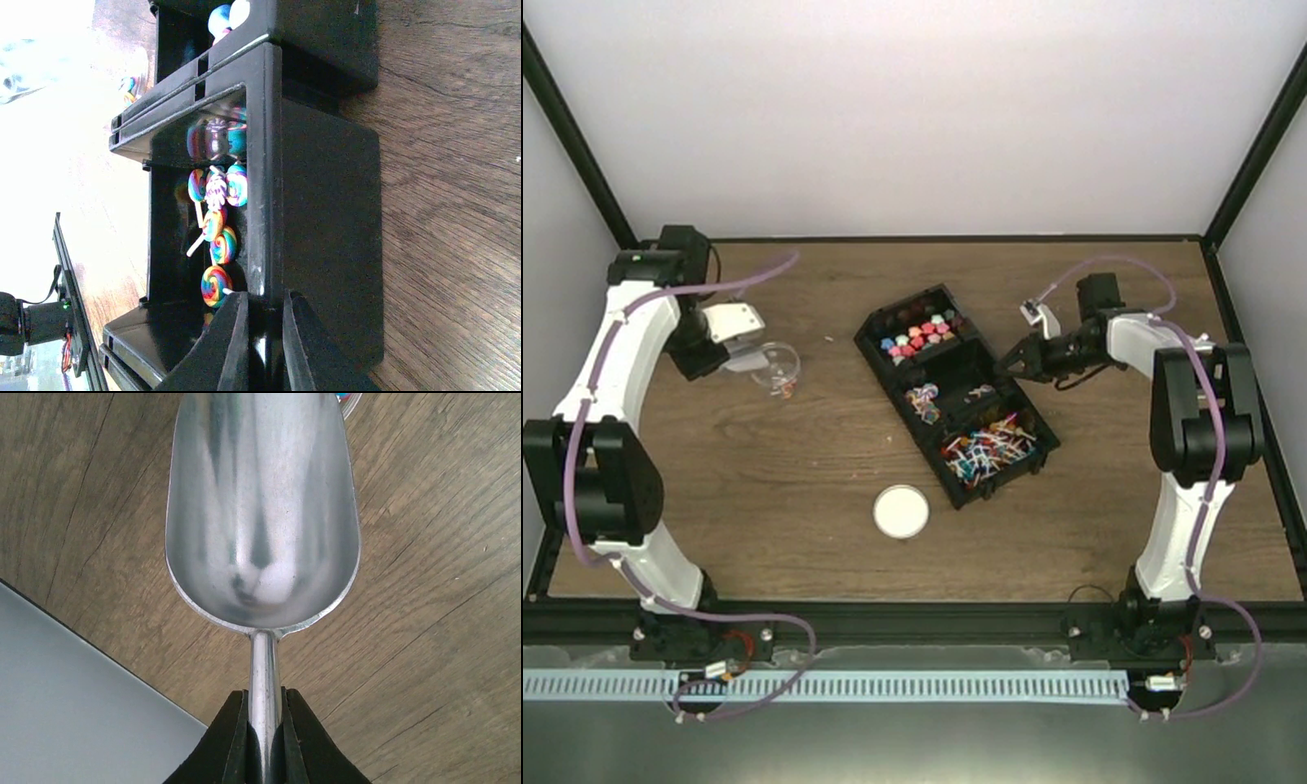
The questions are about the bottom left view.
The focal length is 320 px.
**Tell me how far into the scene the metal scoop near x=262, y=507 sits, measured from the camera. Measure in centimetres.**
10.4cm.

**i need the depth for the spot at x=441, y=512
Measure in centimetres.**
20.7cm.

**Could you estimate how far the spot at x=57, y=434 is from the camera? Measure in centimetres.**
24.2cm.

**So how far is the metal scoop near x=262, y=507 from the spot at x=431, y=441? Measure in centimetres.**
14.9cm.

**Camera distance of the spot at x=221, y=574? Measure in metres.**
0.097m.

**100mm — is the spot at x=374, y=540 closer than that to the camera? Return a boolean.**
False

